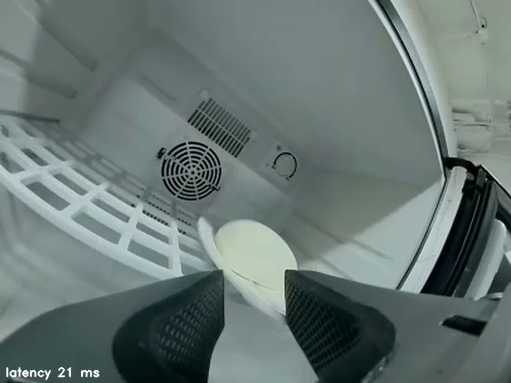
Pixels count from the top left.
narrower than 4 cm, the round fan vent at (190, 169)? no
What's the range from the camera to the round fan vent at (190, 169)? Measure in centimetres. about 24.8 cm
